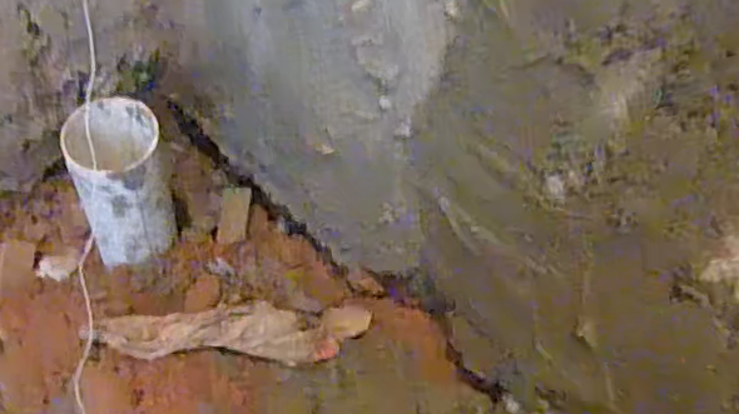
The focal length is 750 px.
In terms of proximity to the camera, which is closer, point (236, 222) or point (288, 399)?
point (288, 399)

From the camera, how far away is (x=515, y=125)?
536 millimetres

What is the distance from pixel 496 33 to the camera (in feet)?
1.693

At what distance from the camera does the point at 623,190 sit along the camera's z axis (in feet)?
1.633

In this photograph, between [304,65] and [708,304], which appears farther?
[304,65]

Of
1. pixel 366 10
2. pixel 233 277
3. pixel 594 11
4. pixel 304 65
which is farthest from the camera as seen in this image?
pixel 233 277

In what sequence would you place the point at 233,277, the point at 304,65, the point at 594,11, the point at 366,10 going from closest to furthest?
the point at 594,11 → the point at 366,10 → the point at 304,65 → the point at 233,277

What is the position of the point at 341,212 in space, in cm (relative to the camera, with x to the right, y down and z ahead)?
(-3.2, 0.7, 76.7)

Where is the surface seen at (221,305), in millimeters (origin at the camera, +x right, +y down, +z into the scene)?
(-150, 99, 735)

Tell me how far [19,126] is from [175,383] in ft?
1.076

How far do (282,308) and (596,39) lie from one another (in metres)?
0.438

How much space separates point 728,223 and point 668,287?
65 mm

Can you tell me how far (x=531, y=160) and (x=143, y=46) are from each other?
0.484 meters

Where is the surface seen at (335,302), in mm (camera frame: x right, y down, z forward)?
(-40, 104, 810)

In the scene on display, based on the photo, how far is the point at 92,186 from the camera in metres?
0.670

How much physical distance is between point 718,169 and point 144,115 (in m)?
0.485

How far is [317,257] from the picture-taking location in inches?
32.90

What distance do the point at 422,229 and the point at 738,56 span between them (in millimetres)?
312

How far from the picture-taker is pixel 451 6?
533 millimetres

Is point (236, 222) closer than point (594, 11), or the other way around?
point (594, 11)

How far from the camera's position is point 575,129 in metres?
0.503

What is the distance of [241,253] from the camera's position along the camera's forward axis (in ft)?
2.705

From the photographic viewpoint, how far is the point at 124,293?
73.9 cm
